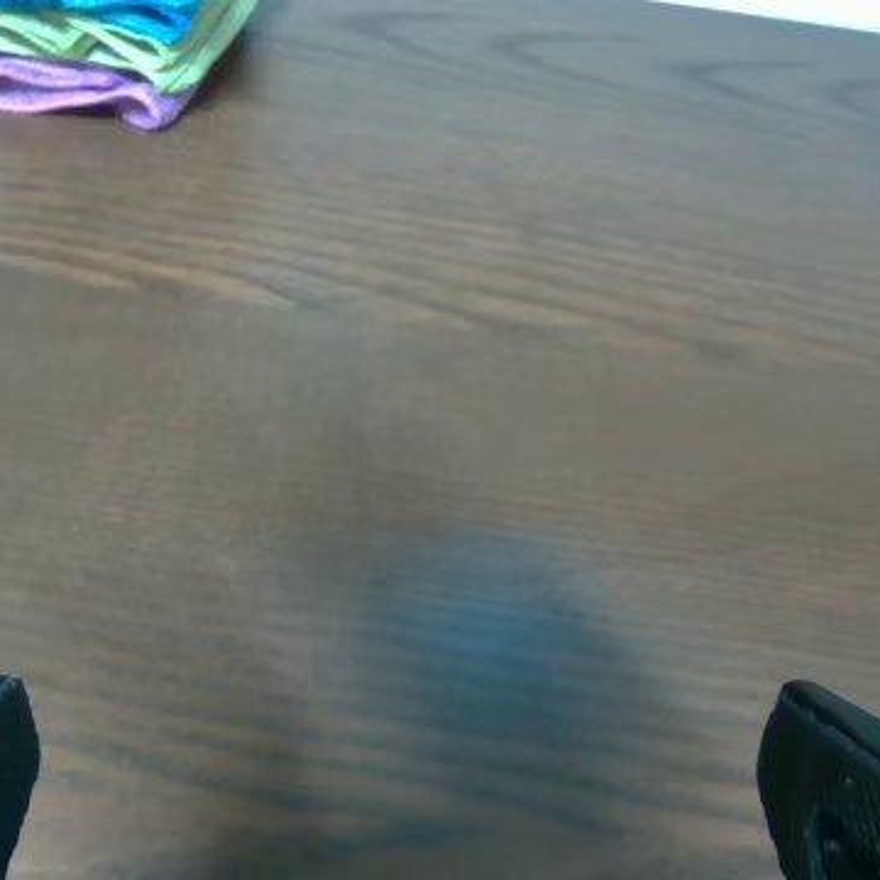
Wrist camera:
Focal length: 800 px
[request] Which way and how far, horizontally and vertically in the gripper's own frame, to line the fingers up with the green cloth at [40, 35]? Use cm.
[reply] Shift 15.3 cm to the left and 8.0 cm up.
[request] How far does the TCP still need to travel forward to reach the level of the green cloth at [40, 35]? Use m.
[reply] It's 0.312 m.
